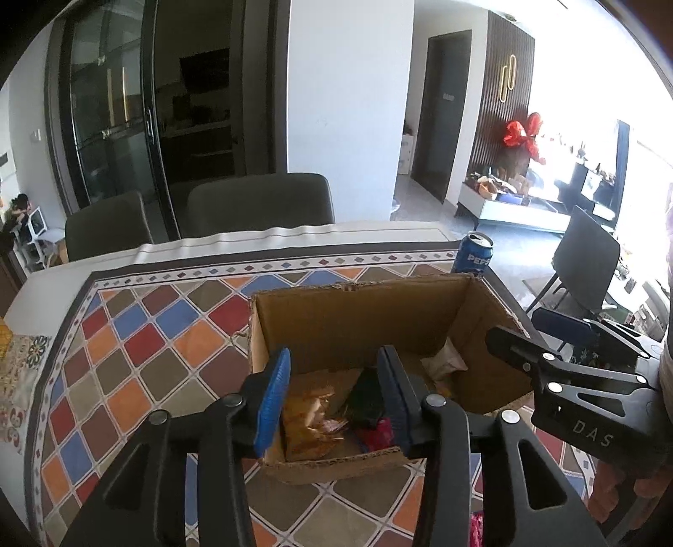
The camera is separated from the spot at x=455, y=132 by 227 centimetres.
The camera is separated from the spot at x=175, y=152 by 246 centimetres.
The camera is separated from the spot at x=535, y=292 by 158 centimetres.
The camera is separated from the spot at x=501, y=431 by 6 centimetres.
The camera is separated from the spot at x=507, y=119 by 167 centimetres.
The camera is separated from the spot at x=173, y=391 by 28 centimetres.
